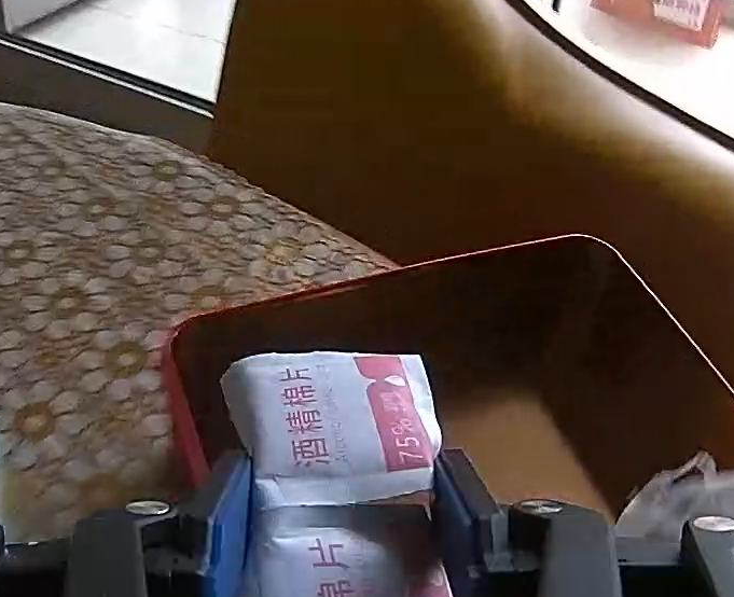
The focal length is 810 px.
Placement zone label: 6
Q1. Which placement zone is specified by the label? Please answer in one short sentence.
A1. The specified placement zone is 6.

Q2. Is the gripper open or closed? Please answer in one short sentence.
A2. The gripper is closed around an item.

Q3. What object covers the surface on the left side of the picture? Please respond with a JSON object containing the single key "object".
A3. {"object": "flowered tablecloth"}

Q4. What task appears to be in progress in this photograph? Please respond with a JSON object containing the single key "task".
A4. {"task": "moving alcohol prep pad packets into or out of a red container"}

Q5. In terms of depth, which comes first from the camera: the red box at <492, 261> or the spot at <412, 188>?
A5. The red box at <492, 261>

